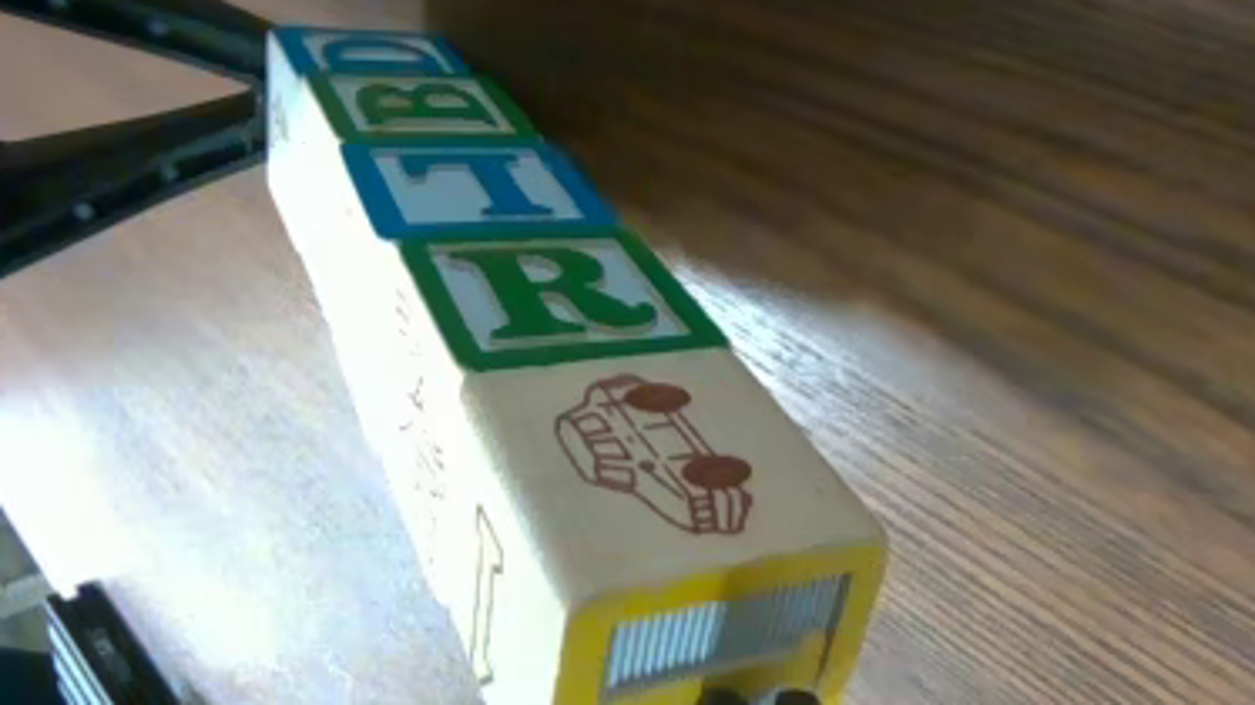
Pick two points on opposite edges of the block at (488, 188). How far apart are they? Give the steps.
Actual span ≈ 2.9 cm
Endpoints: (358, 193), (590, 185)
Span in the image = √((590 − 358)² + (193 − 185)²) = 232 px
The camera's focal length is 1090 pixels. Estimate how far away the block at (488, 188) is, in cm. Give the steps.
Depth = focal length × actual span / span in the image = 1090 × 2.9 / 232 = 13.6 cm
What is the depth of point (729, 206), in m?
0.161
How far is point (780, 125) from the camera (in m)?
0.151
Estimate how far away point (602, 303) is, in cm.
12.0
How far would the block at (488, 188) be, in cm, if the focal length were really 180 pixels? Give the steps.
Depth = focal length × actual span / span in the image = 180 × 2.9 / 232 = 2.2 cm
